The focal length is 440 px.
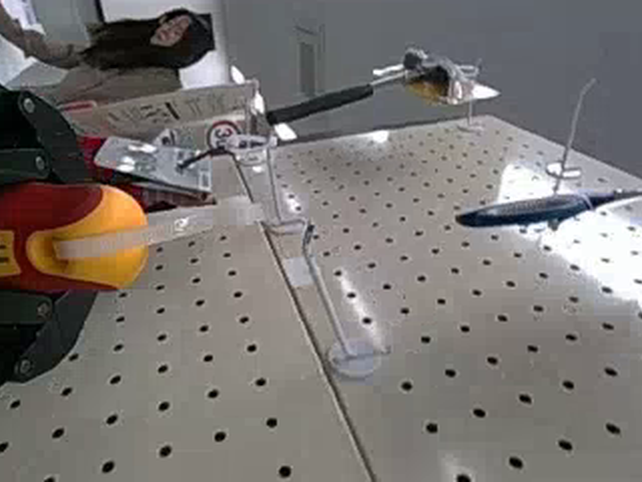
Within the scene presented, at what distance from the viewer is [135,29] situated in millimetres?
1782

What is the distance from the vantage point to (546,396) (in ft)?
0.819

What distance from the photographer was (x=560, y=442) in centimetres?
22.7

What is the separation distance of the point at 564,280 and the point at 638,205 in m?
0.162

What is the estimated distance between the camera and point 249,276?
0.350 metres

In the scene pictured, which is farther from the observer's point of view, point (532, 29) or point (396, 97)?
point (396, 97)

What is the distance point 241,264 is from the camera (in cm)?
36.3

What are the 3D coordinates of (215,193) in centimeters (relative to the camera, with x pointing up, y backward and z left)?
(5.3, -48.2, 11.9)

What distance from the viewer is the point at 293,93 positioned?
390.5 cm

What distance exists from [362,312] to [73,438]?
192 mm

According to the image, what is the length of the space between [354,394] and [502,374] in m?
0.088

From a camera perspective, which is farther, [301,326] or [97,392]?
[301,326]

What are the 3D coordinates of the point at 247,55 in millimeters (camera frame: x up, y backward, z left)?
(1761, -4071, 698)

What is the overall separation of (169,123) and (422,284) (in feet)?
1.125

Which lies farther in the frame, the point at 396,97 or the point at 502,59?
the point at 396,97

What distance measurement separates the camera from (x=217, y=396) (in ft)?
0.826

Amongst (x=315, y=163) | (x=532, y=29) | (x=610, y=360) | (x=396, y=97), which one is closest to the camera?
(x=610, y=360)

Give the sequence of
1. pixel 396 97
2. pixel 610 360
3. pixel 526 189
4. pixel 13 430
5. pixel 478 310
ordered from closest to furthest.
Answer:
pixel 13 430 → pixel 610 360 → pixel 478 310 → pixel 526 189 → pixel 396 97

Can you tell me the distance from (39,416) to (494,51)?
1.871m

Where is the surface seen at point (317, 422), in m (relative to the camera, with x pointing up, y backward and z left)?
(-0.099, -0.238, 0.002)

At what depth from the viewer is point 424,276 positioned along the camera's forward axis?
34.3 centimetres

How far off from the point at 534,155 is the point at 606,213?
14.9 cm

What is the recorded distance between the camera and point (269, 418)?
0.788 ft
